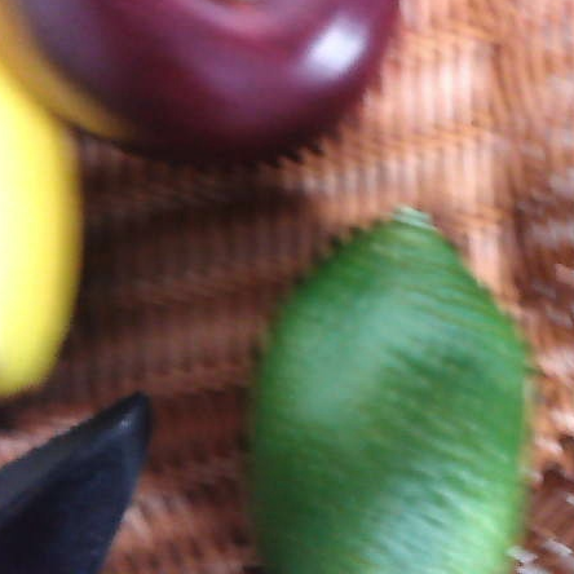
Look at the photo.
Do we move right or left to line up with the yellow banana at <4, 250>?
Answer: left
Which one, up or down in the camera frame, makes the tool point straight at the yellow banana at <4, 250>?
Answer: up
how do i move the hand so it points straight at the avocado at <392, 398>, left/right and up/down
Measure in m.
Answer: right 0.003 m / up 0.014 m
How much should the hand move up or down, in its own frame, to line up with the dark purple-red apple at <204, 44> (m)?
Answer: up 0.071 m
